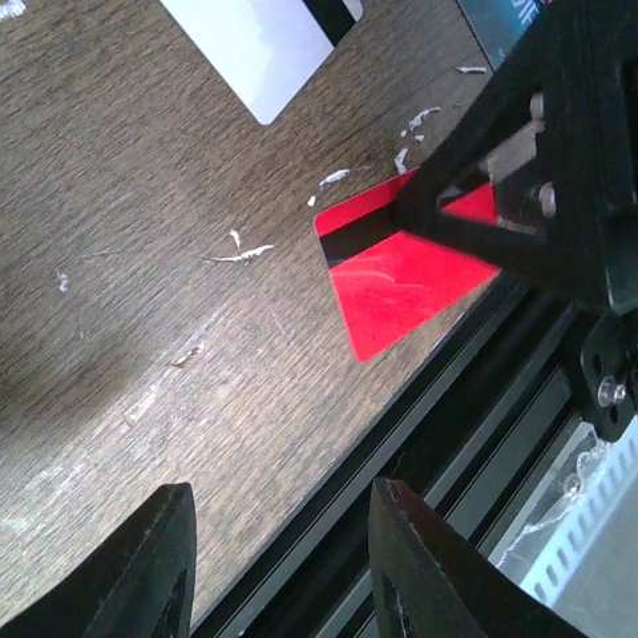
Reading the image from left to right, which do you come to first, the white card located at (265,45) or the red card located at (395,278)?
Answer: the white card
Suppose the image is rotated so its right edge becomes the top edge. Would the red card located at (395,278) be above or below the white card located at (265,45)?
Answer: above
